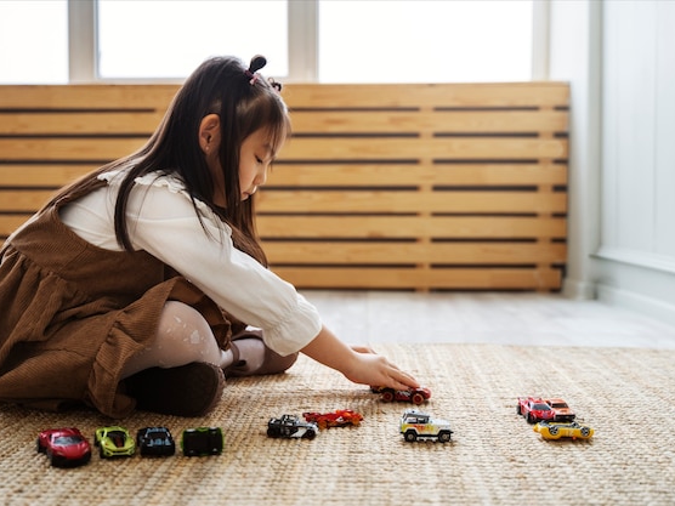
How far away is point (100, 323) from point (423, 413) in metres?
0.55

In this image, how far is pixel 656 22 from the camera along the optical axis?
2.68 metres

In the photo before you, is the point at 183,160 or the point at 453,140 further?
the point at 453,140

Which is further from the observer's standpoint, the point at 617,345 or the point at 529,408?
the point at 617,345

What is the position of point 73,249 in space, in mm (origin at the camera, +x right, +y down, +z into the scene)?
(-445, -6, 1311)

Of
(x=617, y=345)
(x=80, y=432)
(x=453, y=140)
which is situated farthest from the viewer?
(x=453, y=140)

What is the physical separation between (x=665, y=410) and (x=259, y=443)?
0.74 meters

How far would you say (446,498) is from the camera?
96cm

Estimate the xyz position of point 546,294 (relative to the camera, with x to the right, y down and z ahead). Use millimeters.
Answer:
(941, 185, 3519)

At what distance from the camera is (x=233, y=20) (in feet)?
12.6

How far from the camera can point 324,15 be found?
3.83 metres

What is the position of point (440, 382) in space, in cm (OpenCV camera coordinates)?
(21, 27, 162)

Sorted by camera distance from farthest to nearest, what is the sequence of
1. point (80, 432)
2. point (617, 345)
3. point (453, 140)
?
point (453, 140), point (617, 345), point (80, 432)

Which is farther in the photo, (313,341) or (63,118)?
(63,118)

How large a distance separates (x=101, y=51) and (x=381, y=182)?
5.09ft

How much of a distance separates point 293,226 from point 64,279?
234 centimetres

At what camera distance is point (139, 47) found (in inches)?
153

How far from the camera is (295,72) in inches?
149

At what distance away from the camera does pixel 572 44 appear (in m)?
3.47

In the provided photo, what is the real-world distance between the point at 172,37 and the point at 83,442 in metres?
3.11

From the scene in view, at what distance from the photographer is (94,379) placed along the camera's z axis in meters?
1.27

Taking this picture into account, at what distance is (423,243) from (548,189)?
62 cm

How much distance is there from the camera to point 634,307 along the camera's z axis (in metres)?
2.87
